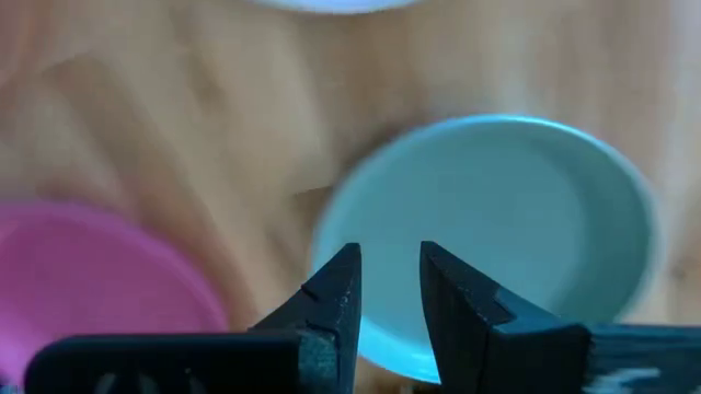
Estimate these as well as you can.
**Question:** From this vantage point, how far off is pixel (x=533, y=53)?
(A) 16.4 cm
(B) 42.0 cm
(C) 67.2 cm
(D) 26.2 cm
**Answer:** (A)

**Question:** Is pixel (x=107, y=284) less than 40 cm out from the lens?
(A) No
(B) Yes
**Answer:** (B)

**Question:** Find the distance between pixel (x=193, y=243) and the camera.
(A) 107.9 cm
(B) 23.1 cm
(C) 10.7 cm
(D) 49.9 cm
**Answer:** (B)

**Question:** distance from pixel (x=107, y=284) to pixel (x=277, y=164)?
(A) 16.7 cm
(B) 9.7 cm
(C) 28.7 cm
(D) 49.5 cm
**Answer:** (A)

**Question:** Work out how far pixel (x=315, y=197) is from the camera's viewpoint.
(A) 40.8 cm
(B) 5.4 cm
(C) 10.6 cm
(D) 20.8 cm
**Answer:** (D)

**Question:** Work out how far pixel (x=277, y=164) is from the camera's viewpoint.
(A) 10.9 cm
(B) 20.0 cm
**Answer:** (B)

